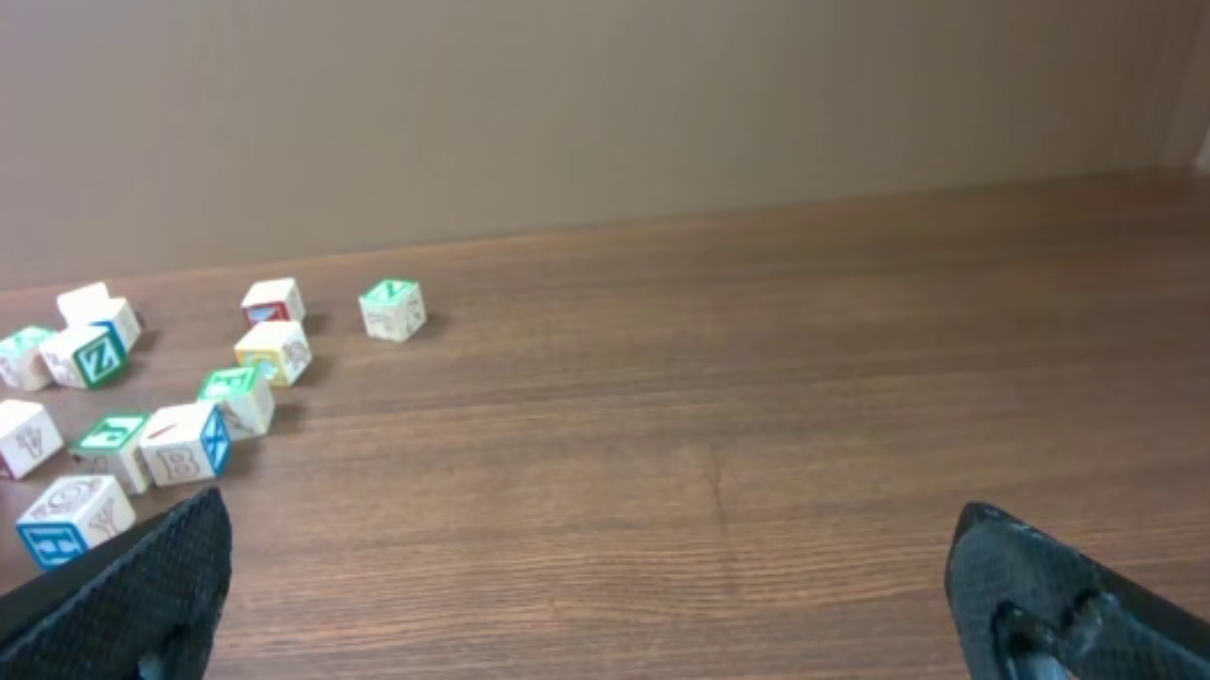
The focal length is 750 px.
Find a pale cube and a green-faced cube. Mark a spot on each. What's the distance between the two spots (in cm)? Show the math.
Pale cube: pixel (79, 515), depth: about 32.9 cm
Green-faced cube: pixel (104, 453), depth: about 37.0 cm
Offset across the image: about 2.3 cm
Depth offset = 37.0 - 32.9 = 4.1 cm
Straight-line distance = sqrt(offset across the image^2 + depth offset^2) = sqrt(2.3^2 + 4.1^2) = 4.7 cm
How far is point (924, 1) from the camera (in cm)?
57.1
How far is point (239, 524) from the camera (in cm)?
35.6
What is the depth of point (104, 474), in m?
0.374
